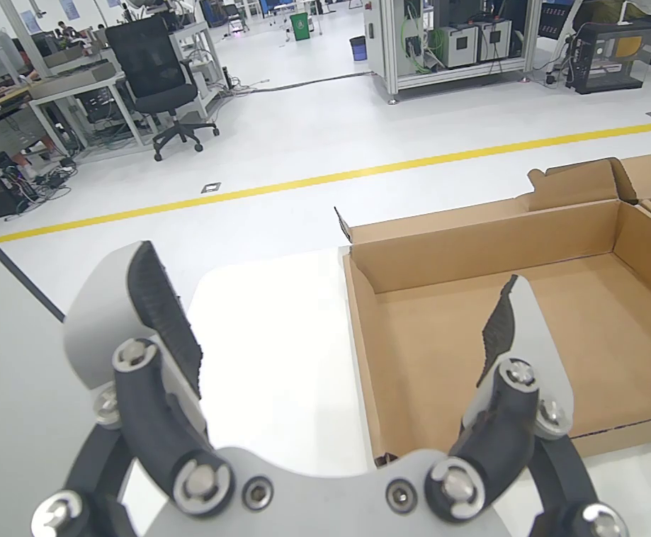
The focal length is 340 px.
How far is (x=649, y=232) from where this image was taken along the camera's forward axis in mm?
330

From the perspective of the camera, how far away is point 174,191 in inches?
93.23

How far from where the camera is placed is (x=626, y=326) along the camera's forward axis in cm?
31.3

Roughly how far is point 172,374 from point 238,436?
273 millimetres

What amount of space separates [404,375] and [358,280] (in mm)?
103

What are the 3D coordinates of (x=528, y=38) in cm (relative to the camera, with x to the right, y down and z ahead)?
(168.2, -190.1, 262.2)

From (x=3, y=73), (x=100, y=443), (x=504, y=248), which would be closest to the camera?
(x=100, y=443)

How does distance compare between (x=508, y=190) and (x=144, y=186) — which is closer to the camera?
(x=508, y=190)

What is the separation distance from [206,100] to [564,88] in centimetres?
322.2

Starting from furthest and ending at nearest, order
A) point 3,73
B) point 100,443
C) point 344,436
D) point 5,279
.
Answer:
point 3,73 → point 5,279 → point 344,436 → point 100,443

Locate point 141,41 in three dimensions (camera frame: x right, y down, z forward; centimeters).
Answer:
(-152.3, -187.0, 265.4)

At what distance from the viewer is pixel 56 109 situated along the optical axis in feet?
10.691

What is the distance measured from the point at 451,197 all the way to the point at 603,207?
4.734 feet

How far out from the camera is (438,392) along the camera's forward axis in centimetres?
30.3

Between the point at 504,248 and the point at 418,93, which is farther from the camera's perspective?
the point at 418,93

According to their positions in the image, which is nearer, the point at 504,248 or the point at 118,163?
the point at 504,248

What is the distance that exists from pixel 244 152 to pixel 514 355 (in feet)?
9.177

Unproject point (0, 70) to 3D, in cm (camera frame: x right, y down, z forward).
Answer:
(-309.3, -187.2, 293.8)

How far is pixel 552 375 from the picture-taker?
88 mm

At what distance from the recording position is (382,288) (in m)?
0.405

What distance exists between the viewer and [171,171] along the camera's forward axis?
2.635 m

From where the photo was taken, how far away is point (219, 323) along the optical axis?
426 millimetres

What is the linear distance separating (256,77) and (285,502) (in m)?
4.845
